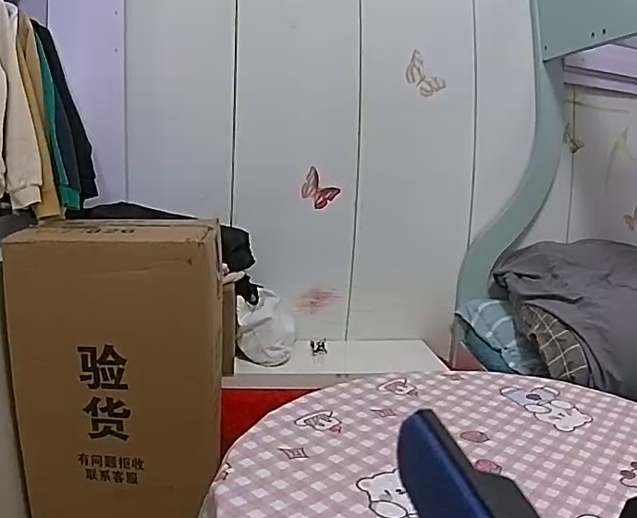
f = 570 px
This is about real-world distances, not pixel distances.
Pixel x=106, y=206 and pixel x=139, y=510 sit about 880 mm from each other.
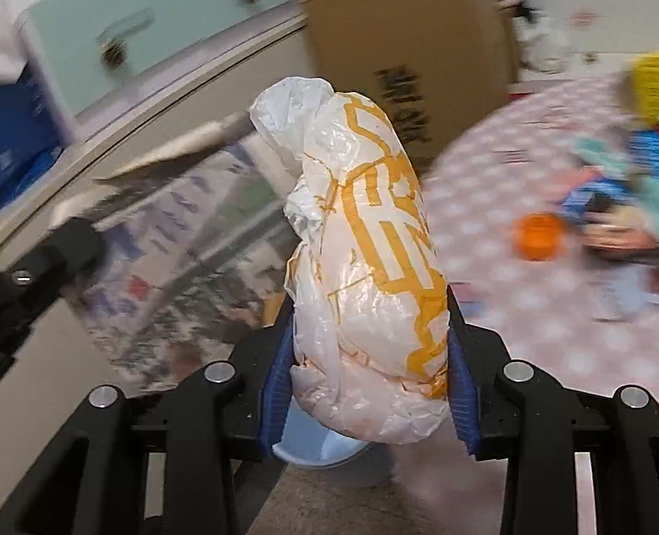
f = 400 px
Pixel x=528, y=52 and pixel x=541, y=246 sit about 1212 mm from each other.
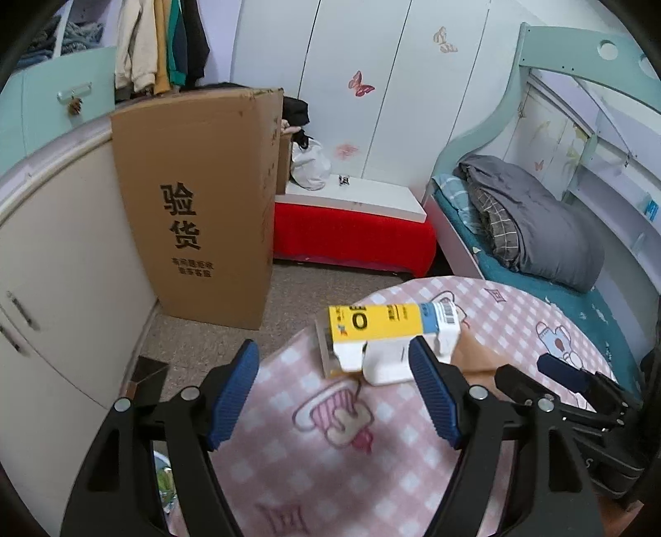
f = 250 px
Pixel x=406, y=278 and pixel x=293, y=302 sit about 628 mm from each other.
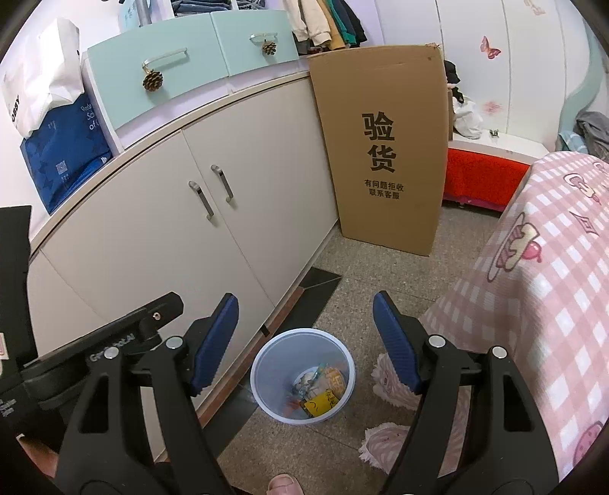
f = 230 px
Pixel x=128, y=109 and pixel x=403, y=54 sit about 718 mm from each other.
